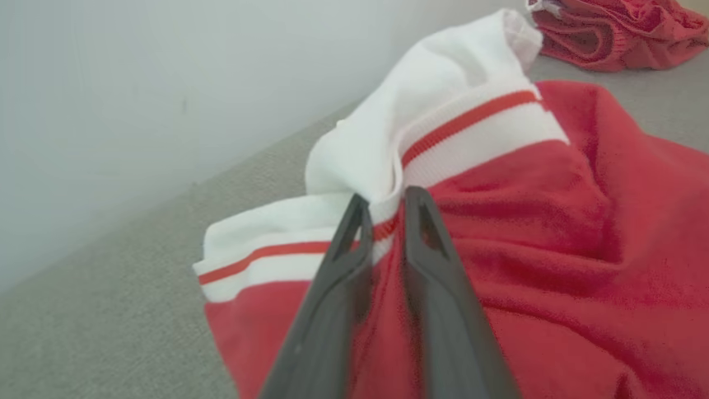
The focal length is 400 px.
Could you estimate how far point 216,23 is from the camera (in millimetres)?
407

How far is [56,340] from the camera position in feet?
0.66

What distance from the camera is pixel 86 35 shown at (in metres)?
0.35

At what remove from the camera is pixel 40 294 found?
229 mm

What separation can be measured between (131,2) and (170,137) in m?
0.13

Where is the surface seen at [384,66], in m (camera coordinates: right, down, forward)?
(0.042, -0.190, 0.563)

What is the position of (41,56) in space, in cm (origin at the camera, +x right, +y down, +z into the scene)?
(-26.1, -11.9, 33.8)

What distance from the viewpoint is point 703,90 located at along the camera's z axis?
0.31 m

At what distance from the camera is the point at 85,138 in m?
0.39

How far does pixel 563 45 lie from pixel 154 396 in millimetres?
412

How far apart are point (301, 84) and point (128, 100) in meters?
0.19

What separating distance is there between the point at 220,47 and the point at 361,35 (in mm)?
187

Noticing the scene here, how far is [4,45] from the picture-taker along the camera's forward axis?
12.59 inches

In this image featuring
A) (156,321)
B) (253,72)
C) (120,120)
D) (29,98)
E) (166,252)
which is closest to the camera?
(156,321)

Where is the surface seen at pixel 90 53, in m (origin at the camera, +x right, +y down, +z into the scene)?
(-0.232, -0.128, 0.357)

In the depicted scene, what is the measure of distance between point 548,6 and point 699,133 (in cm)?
17.5

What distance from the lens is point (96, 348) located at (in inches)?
7.65

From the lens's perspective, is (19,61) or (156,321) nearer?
(156,321)

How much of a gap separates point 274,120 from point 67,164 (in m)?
0.22

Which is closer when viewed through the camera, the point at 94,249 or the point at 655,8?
the point at 94,249

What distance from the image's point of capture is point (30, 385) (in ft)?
0.60

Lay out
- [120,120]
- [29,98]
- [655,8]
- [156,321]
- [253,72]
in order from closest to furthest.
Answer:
[156,321] → [655,8] → [29,98] → [120,120] → [253,72]

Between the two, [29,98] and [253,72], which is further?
[253,72]
